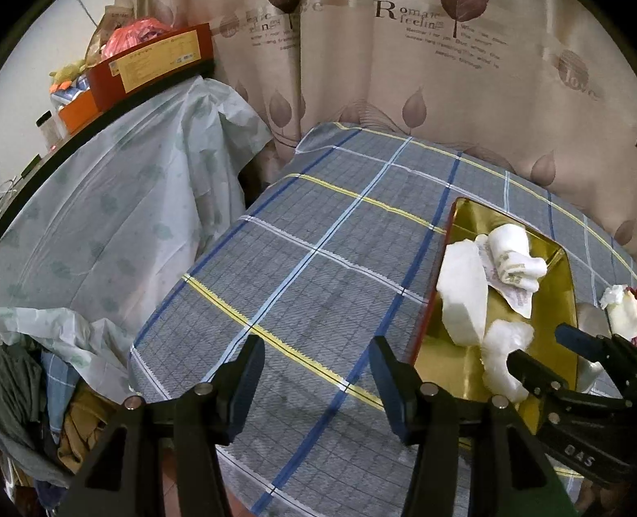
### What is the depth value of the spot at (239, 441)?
~6.0 inches.

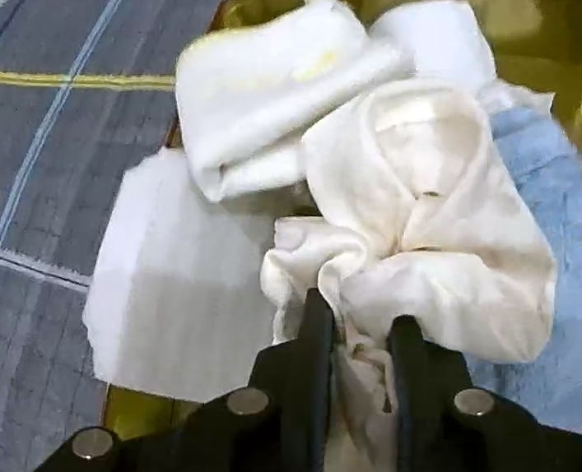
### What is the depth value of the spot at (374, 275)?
~4.3 inches.

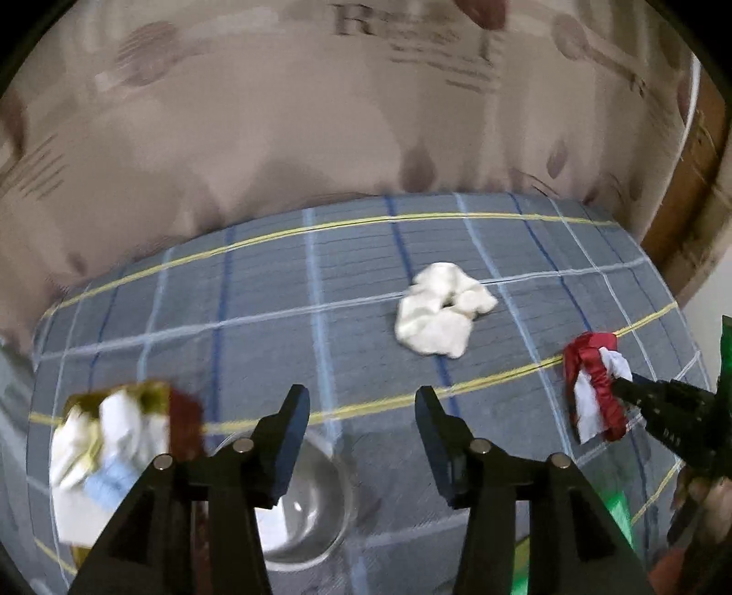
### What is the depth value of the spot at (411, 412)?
~8.6 inches.

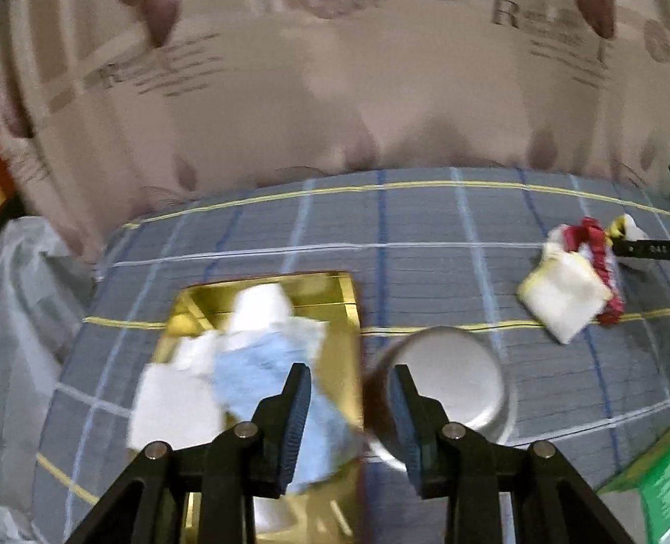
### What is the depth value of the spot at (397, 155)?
~15.9 inches.

